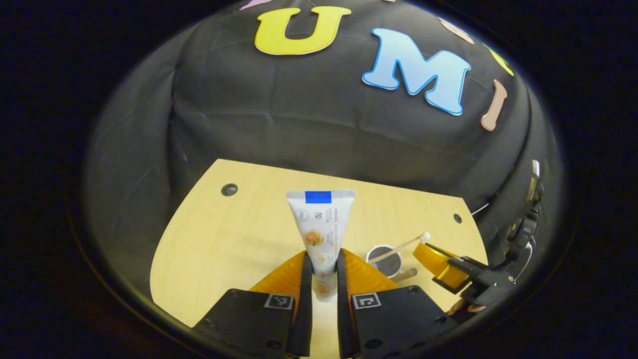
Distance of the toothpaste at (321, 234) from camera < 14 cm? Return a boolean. true
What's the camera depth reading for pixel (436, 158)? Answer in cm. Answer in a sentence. That's 61.8 cm.
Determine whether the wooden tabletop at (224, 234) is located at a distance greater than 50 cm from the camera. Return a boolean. false
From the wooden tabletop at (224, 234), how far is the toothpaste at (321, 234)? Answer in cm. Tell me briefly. Close to 39.3 cm.
